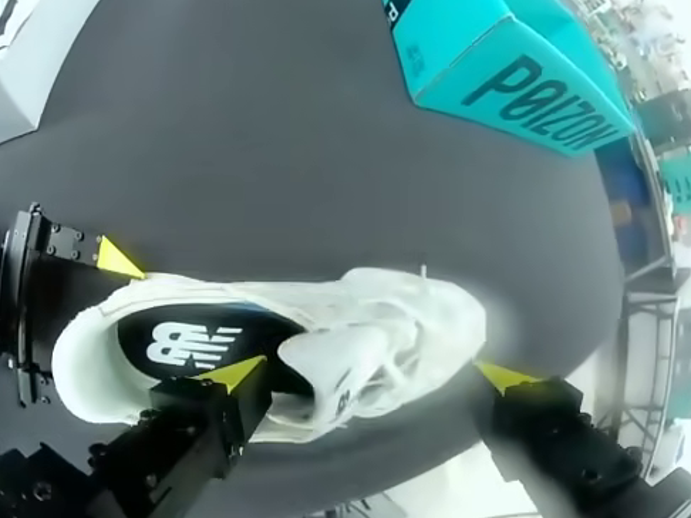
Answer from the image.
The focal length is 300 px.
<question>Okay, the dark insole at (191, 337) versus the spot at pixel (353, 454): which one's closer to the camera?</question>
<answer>the dark insole at (191, 337)</answer>
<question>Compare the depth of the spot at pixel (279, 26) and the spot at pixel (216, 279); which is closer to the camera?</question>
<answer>the spot at pixel (216, 279)</answer>
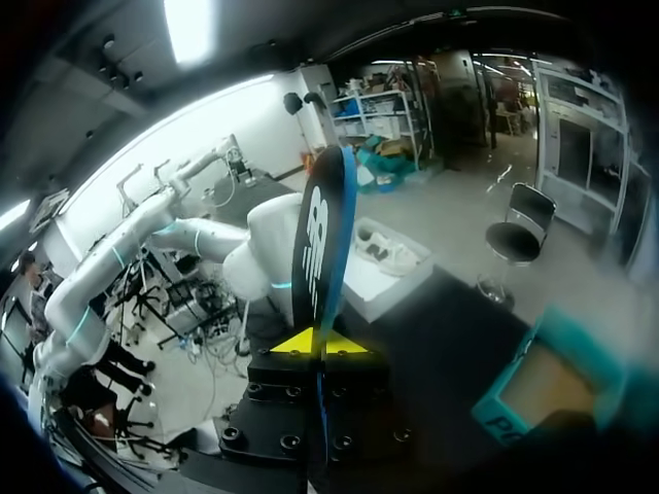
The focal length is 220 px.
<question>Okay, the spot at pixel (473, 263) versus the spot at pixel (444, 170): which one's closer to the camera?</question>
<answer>the spot at pixel (473, 263)</answer>
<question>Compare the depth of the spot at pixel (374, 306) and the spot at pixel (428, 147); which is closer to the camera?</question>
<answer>the spot at pixel (374, 306)</answer>
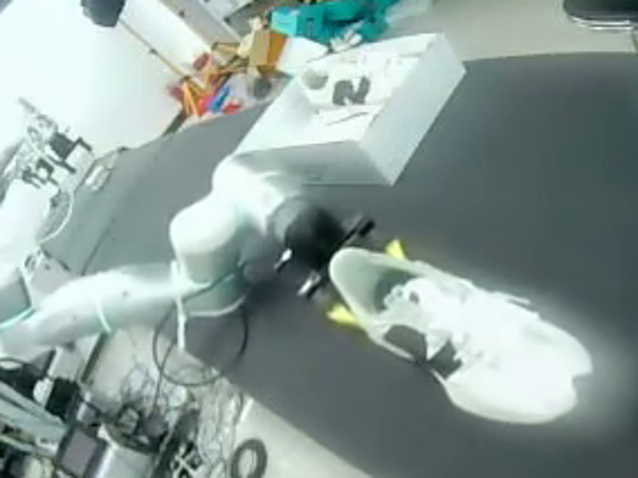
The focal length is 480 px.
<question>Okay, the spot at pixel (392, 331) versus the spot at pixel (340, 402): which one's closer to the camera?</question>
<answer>the spot at pixel (392, 331)</answer>
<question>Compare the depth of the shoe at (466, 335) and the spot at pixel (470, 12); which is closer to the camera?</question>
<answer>the shoe at (466, 335)</answer>
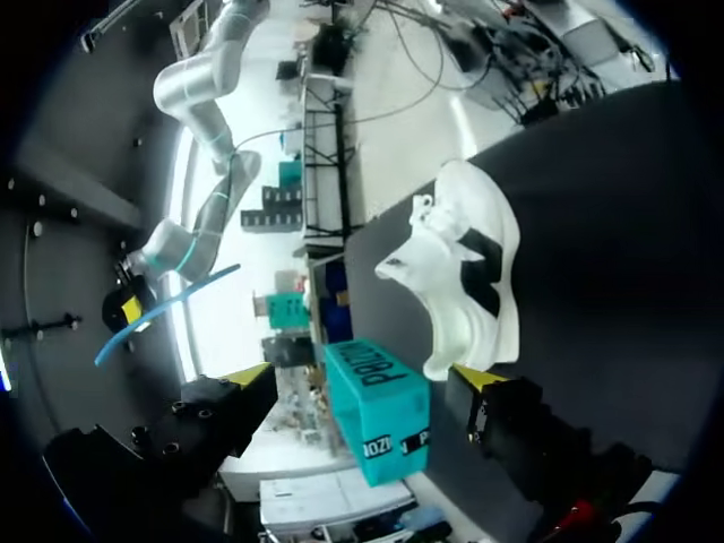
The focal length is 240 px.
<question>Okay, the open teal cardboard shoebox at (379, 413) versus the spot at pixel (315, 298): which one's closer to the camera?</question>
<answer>the open teal cardboard shoebox at (379, 413)</answer>
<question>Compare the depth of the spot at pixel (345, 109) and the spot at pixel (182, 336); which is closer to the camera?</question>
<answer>the spot at pixel (182, 336)</answer>
